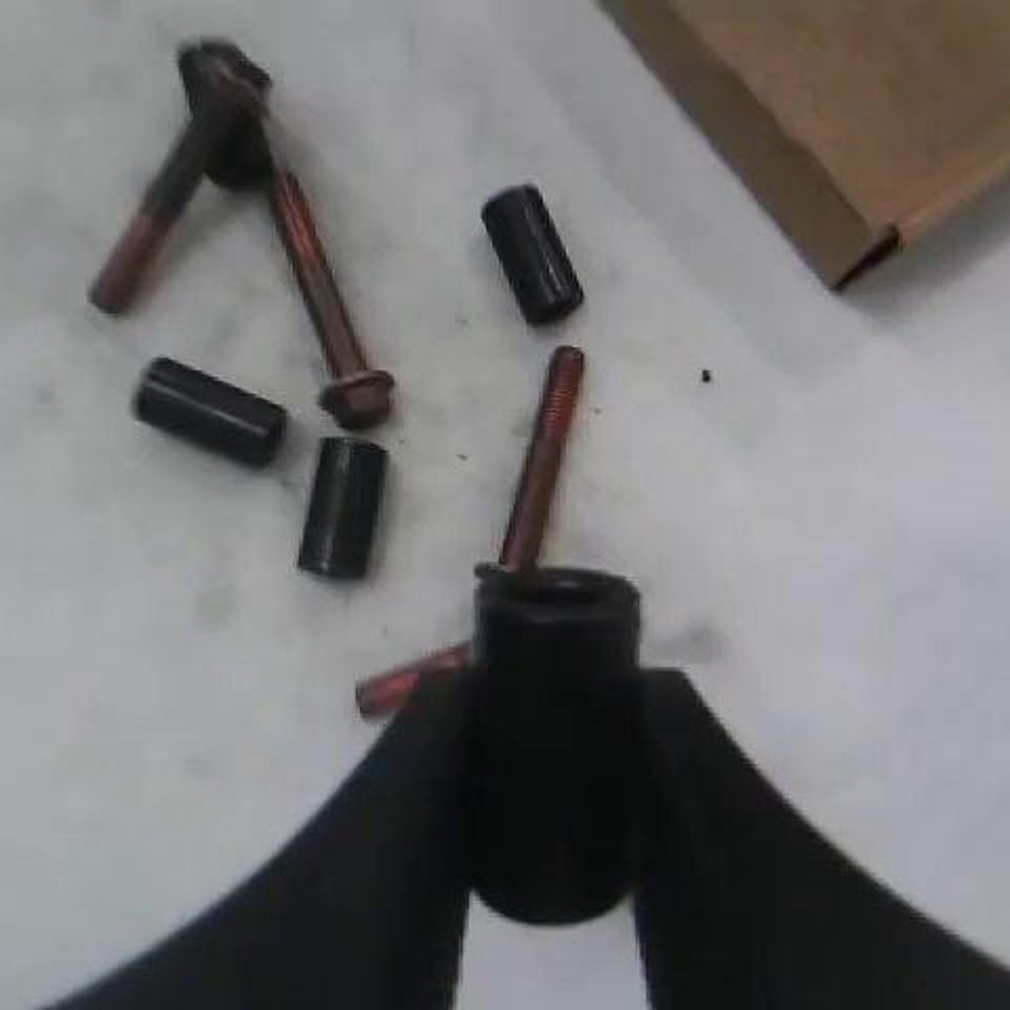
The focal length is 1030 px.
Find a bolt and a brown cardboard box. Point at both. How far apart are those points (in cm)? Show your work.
Bolt: pixel (234, 99), depth ~ 27.1 cm
Brown cardboard box: pixel (865, 114), depth ~ 31.9 cm
Offset in the image plane ~ 17.9 cm
Depth offset = 31.9 - 27.1 = 4.8 cm
Total distance = sqrt(offset in the image plane**2 + depth offset**2) = sqrt(17.9**2 + 4.8**2) = 18.5 cm
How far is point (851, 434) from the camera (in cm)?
30.1
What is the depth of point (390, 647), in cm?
27.5
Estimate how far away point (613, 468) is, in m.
0.29
